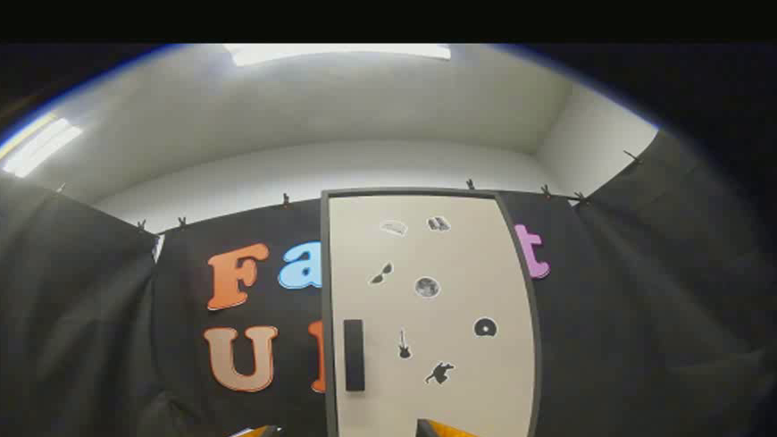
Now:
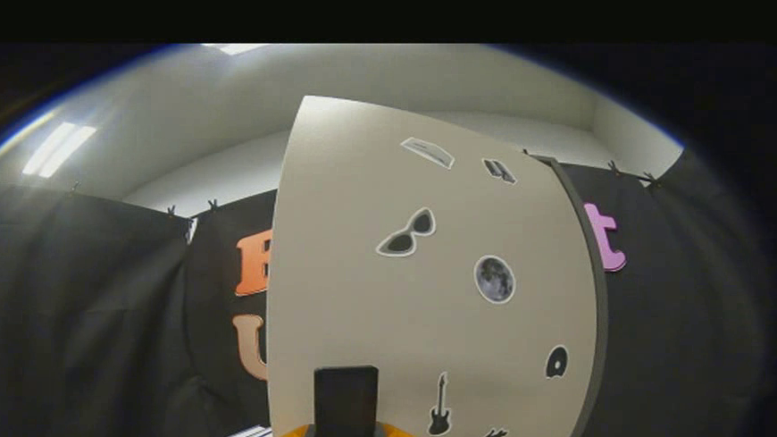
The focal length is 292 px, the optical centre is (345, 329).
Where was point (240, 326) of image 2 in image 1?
[213, 339]
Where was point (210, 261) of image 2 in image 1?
[178, 277]
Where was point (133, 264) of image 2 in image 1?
[106, 274]
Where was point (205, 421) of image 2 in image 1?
[178, 435]
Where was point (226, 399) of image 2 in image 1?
[196, 414]
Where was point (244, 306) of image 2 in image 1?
[217, 320]
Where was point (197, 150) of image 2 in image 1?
[155, 169]
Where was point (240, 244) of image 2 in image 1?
[212, 261]
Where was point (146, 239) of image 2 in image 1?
[119, 251]
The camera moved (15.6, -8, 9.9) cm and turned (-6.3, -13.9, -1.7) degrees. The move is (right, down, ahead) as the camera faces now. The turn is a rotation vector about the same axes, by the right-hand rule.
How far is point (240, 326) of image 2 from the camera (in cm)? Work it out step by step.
In image 1: (213, 339)
Lens distortion: too large to triangulate
Estimated depth ≈ 111.6 cm
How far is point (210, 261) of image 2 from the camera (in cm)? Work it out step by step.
In image 1: (178, 277)
Lens distortion: too large to triangulate
Estimated depth ≈ 120.6 cm
